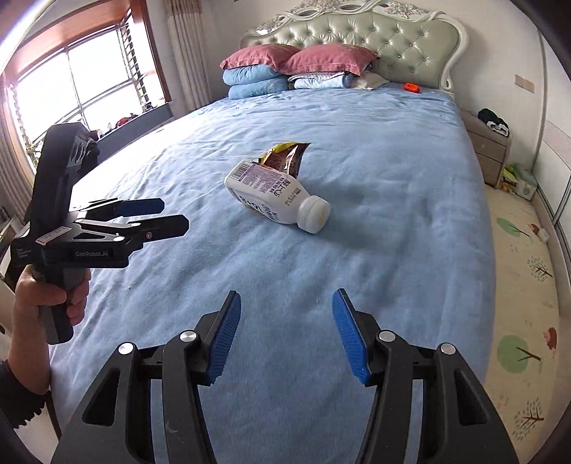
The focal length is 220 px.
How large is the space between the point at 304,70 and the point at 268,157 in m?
1.321

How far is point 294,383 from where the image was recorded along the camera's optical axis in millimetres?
134

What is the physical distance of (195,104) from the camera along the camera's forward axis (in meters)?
1.794

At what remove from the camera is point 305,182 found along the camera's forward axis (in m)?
0.322

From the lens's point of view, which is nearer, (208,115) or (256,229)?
(256,229)

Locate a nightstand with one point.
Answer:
[487,142]

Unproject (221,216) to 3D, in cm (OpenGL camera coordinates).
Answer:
(-8.6, 3.2, -29.2)

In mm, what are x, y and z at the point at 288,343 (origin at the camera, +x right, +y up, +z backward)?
(3, -81, -158)

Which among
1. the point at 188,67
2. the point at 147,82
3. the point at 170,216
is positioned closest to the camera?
the point at 170,216

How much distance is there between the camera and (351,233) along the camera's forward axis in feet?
0.765

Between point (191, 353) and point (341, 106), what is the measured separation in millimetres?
839

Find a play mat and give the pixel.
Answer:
(525,285)

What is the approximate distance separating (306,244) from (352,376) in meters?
0.141

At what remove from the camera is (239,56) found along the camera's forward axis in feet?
4.189

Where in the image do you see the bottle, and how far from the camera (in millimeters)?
(274, 196), 234 millimeters

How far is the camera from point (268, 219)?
274 millimetres

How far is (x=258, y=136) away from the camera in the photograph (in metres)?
0.537

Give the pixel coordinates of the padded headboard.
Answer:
(357, 32)

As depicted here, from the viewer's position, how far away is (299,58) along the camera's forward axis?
3.653 ft

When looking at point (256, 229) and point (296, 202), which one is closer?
point (296, 202)

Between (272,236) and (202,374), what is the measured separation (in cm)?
19.6
